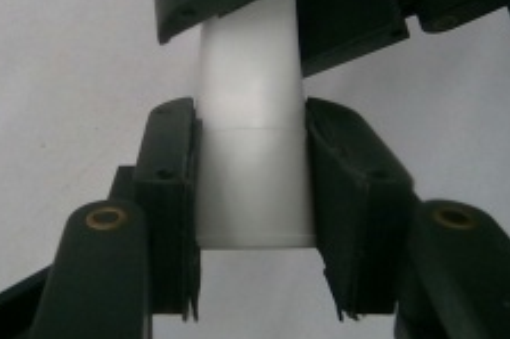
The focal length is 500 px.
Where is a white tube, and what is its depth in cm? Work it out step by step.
Location: (253, 208)
Endpoints: (201, 118), (303, 118)
Size in the image = 303 − 201 = 102 px
Physical size ≈ 1.8 cm
Distance from the camera = focal length × physical size ÷ size in the image = 500 × 1.8 ÷ 102 = 8.8 cm
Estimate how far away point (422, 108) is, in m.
0.183
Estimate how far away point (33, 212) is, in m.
0.164
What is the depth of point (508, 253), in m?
0.061
